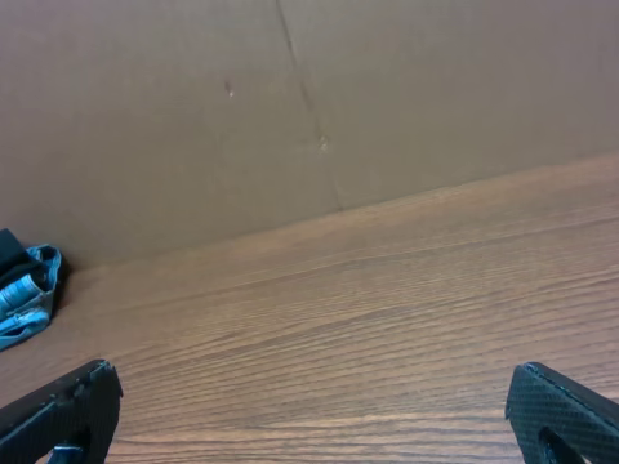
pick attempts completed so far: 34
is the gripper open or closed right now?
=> it's open
what is distance of the cardboard wall at x=290, y=105 to the camera
Use inches.
=> 22.8 inches
Is point x=481, y=84 at less than 37 inches from the camera?
=> yep
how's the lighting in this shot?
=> it's fairly soft and even, with the scene clear enough to make out.
Between point x=79, y=442 and point x=427, y=129, how far is it, in inches?
=> 21.9 inches
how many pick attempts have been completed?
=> 34 pick attempts
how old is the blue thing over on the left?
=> can't tell from a photo
How far from the camera would you say point x=588, y=358 is, in inches?
=> 11.4 inches
